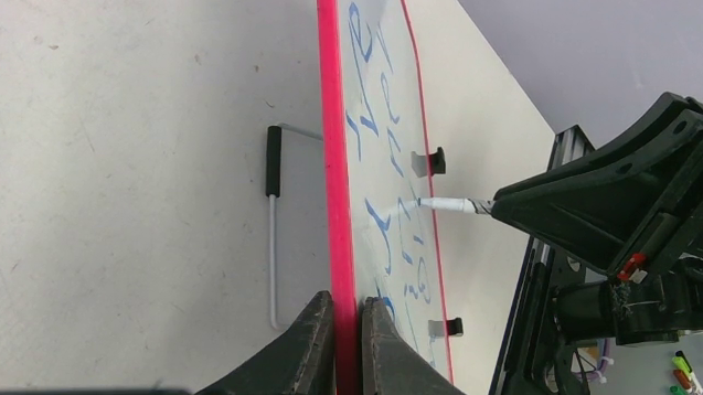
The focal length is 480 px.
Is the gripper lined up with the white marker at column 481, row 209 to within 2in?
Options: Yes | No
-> No
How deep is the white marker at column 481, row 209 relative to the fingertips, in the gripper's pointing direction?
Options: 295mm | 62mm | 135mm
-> 135mm
